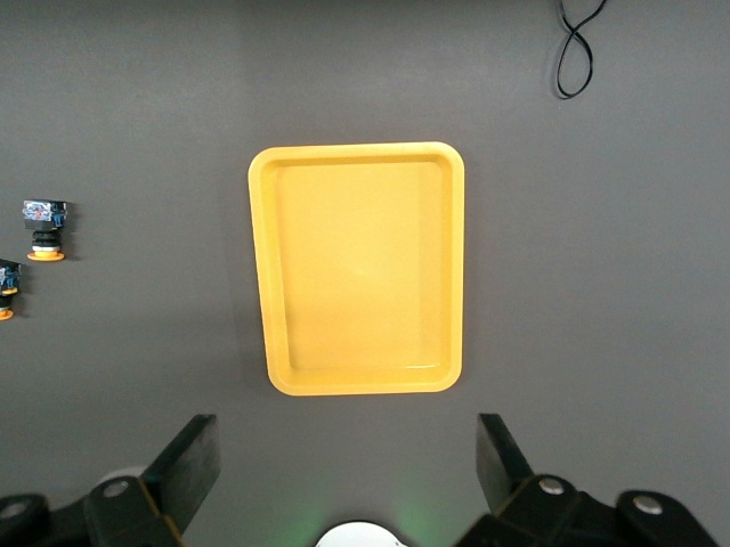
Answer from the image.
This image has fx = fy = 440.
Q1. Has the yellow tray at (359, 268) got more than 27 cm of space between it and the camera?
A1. Yes.

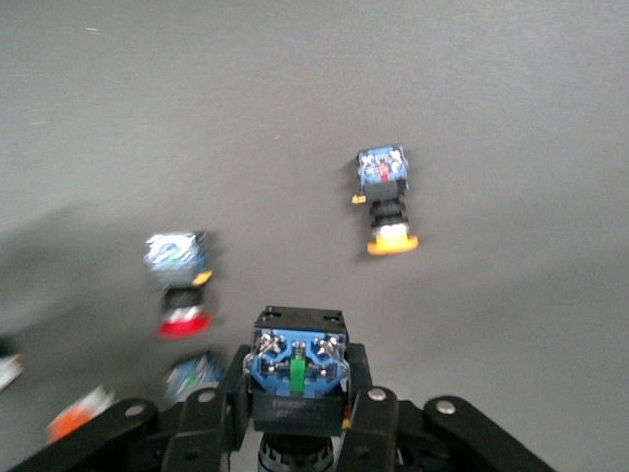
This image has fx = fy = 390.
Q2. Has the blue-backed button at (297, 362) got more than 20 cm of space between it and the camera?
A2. No.

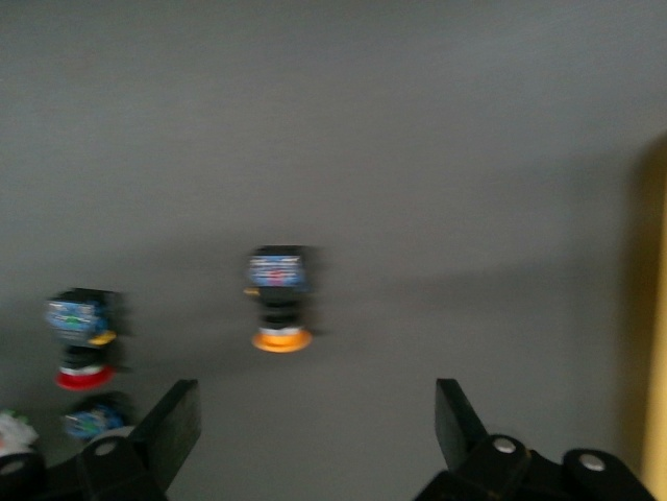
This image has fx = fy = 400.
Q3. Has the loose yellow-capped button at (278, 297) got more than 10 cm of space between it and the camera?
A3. Yes.

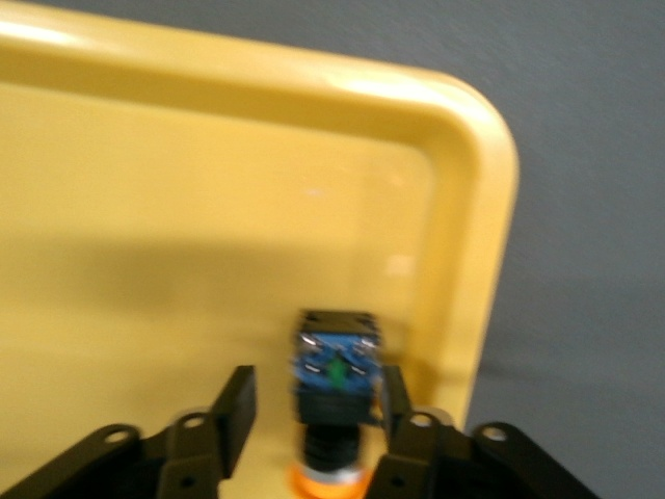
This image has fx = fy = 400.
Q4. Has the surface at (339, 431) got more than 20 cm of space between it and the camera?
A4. No.

